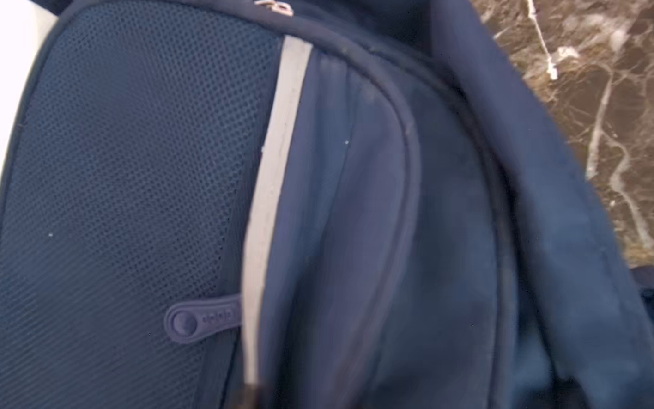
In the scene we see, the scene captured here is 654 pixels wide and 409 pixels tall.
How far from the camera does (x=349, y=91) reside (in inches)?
3.74

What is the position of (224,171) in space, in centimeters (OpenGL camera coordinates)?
(-3.4, 1.0, -10.0)

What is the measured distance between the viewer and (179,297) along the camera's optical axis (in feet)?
0.332

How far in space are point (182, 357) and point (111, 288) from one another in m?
0.036

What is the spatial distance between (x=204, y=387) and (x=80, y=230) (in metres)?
0.072

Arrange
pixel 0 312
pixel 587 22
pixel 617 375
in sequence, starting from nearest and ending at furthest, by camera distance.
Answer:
pixel 617 375 → pixel 0 312 → pixel 587 22

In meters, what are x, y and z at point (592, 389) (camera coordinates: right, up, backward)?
(0.073, -0.048, -0.092)

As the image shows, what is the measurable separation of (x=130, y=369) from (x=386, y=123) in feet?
0.388

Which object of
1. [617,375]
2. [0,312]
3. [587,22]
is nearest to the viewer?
[617,375]

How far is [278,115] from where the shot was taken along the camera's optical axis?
9.6cm

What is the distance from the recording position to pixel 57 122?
0.370ft

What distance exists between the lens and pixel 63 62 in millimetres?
115

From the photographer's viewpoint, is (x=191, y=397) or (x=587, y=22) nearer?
(x=191, y=397)

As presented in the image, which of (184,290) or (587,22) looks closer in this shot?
(184,290)

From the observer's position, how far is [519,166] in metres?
0.090

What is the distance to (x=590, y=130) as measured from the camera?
0.158 meters

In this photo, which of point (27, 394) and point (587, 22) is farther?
point (587, 22)

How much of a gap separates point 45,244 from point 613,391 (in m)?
0.192

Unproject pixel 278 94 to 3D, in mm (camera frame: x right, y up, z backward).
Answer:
(-16, 31, -97)

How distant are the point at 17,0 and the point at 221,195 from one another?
125 millimetres

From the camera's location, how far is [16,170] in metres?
0.113

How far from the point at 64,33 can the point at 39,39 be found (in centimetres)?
1.5

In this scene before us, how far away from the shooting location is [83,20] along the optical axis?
116mm
